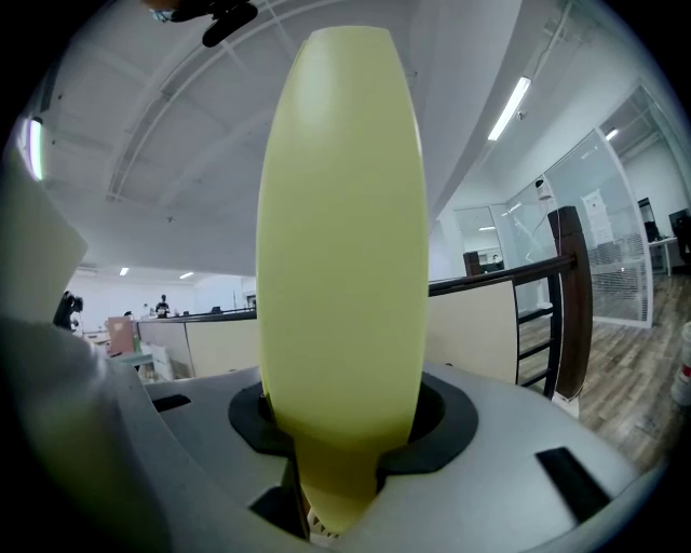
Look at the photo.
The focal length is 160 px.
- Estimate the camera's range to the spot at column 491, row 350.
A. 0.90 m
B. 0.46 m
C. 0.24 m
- B. 0.46 m
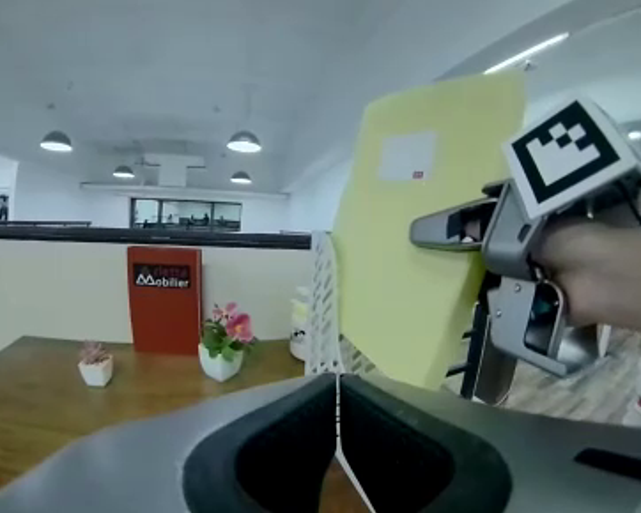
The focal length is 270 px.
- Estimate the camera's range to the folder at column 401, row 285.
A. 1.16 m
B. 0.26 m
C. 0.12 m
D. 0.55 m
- B. 0.26 m
